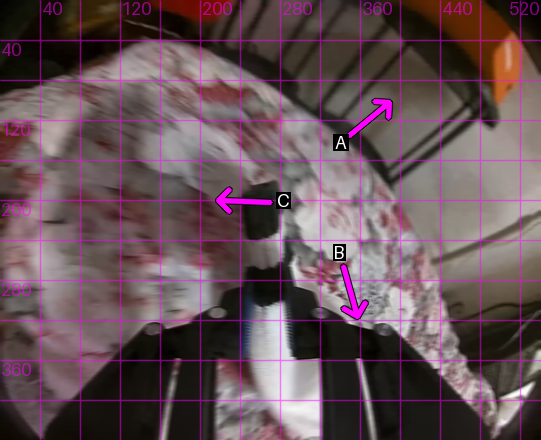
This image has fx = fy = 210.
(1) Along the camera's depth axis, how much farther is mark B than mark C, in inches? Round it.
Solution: Approx. 2 inches.
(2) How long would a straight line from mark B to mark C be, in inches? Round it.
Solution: Approx. 8 inches.
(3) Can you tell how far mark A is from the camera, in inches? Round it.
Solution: Approx. 21 inches.
